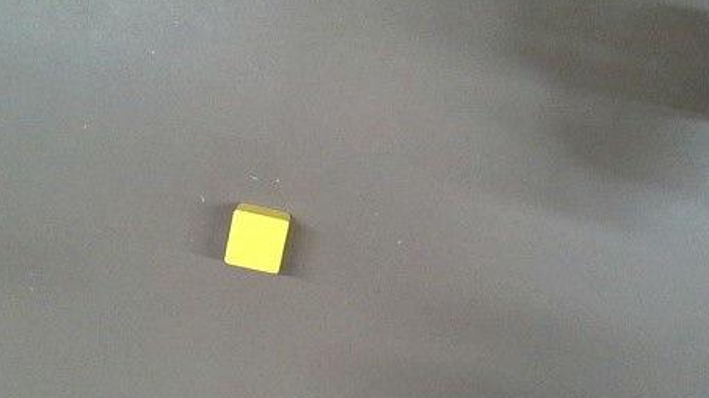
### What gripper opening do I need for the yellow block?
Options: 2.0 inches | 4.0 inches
2.0 inches

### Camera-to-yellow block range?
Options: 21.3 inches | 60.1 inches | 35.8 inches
21.3 inches

